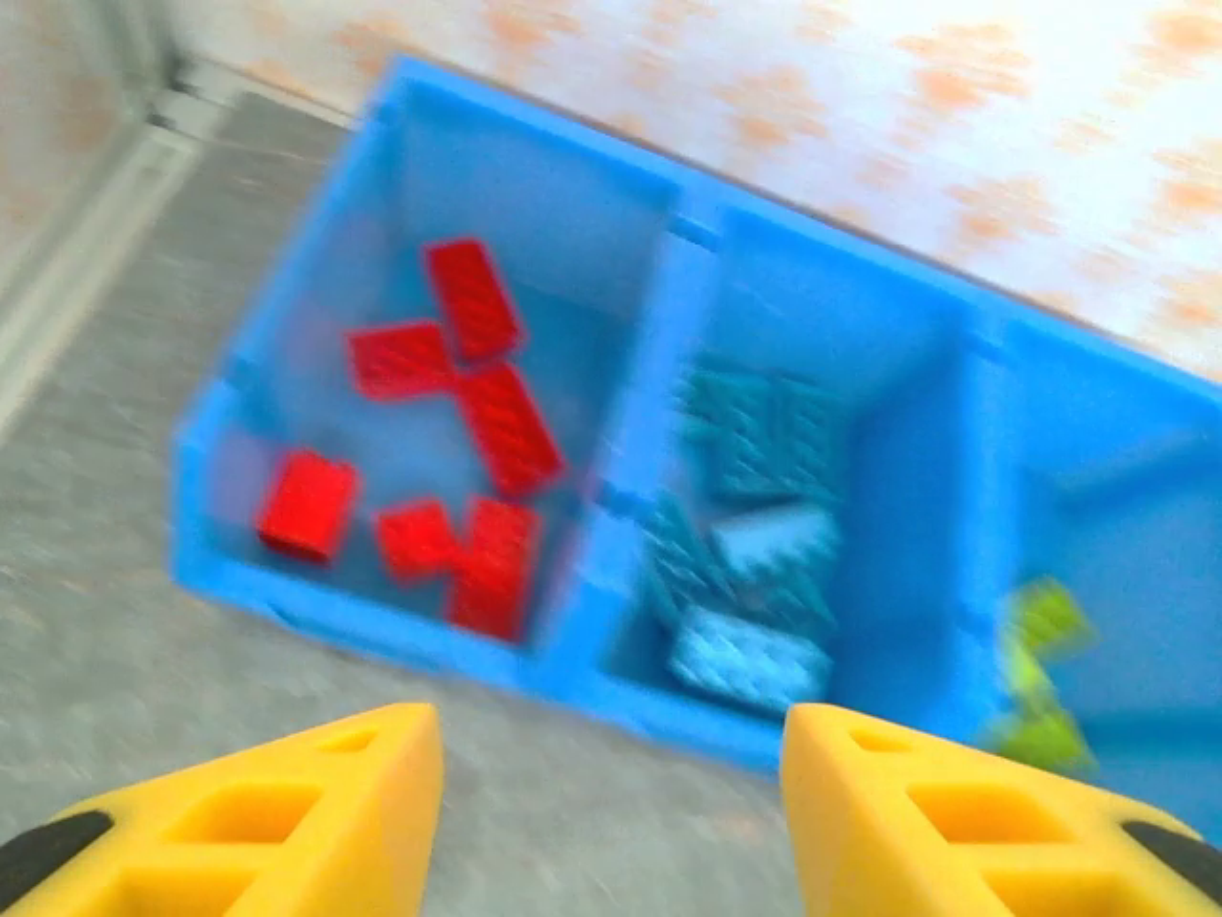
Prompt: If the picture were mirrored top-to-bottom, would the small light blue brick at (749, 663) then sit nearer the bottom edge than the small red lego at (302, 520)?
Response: no

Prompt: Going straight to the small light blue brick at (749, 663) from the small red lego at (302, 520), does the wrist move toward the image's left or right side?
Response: right

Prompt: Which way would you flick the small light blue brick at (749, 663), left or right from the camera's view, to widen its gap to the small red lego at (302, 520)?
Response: right

